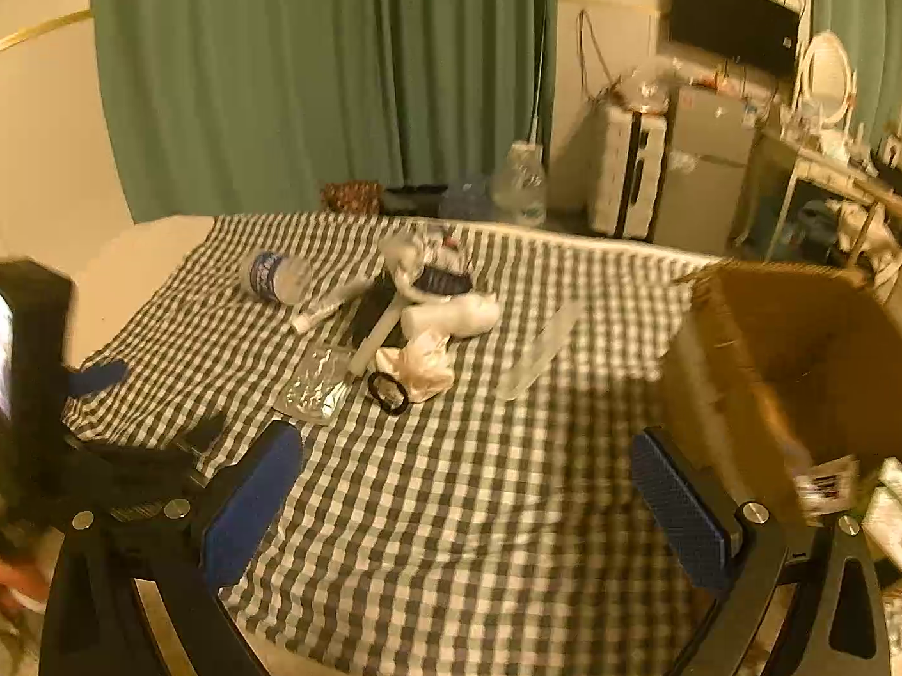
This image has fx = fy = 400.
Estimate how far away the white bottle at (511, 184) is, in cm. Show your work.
Actual span ≈ 22.9 cm
Opposite edges: (490, 184), (545, 184)
Span in pixels = 545 - 490 = 55 px
Distance from the camera = focal length × actual span / span in pixels = 400 × 22.9 / 55 = 166.5 cm
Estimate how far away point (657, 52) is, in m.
1.438
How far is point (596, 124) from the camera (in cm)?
160.8
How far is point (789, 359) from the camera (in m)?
0.305
